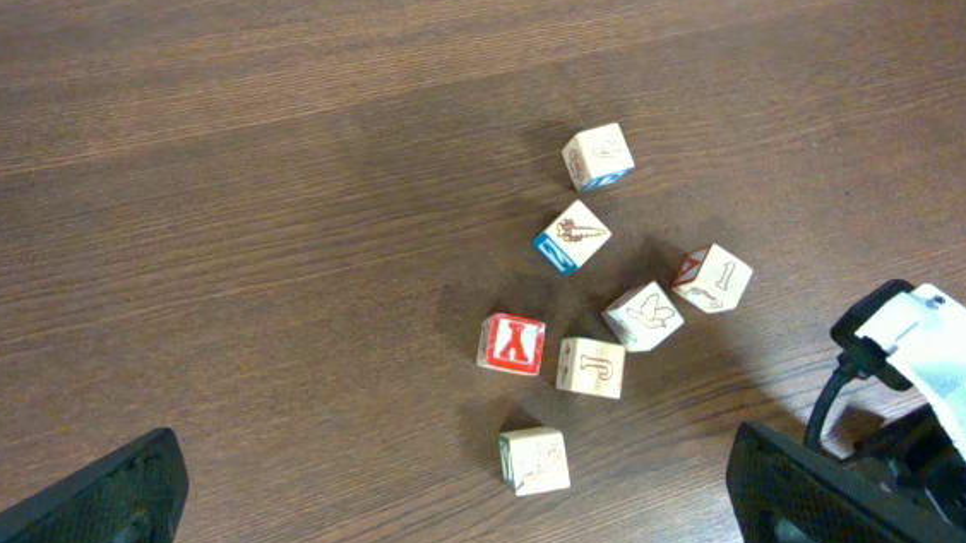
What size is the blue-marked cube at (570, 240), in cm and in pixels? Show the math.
Physical size: about 3.9 cm
Opposite edges: (549, 262), (595, 216)
Size in the image = sqrt((595 - 549)^2 + (262 - 216)^2) = 65 px
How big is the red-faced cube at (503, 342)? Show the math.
Physical size: about 3.5 cm
Opposite edges: (482, 339), (542, 349)
Size in the image = sqrt((542 - 482)^2 + (349 - 339)^2) = 61 px
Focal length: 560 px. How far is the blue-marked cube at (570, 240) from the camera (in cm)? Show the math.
Depth = focal length * physical size / size in the image = 560 * 3.9 / 65 = 33.6 cm
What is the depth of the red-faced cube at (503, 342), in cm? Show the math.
Depth = focal length * physical size / size in the image = 560 * 3.5 / 61 = 32.1 cm
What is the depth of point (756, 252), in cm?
38.1
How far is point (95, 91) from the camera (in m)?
0.339
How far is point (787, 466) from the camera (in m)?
0.080
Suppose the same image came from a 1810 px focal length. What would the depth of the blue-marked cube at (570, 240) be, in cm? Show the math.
Depth = focal length * physical size / size in the image = 1810 * 3.9 / 65 = 108.6 cm
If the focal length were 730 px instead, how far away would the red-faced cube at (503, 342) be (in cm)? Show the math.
Depth = focal length * physical size / size in the image = 730 * 3.5 / 61 = 41.9 cm
